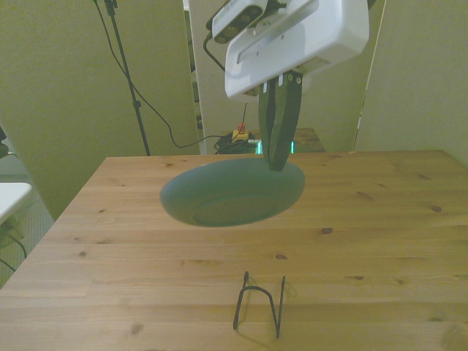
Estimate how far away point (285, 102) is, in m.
0.294
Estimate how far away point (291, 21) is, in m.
0.284
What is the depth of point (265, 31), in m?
0.319
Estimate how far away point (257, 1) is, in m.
0.300
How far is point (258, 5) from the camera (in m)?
0.306
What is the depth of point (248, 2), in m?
0.306
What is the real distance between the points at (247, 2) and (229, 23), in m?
0.058
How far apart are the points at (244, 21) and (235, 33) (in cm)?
2.6
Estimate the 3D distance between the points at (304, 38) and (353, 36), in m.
0.047
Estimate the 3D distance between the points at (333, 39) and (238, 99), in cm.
17.7
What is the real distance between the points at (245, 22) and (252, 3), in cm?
3.5
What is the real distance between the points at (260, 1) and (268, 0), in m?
0.008
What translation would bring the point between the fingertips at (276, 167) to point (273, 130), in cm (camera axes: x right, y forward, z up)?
-0.4, -0.9, 4.0
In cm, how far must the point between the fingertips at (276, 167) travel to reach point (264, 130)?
4.4
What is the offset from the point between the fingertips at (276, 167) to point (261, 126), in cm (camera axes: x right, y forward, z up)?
-1.5, 1.0, 4.7
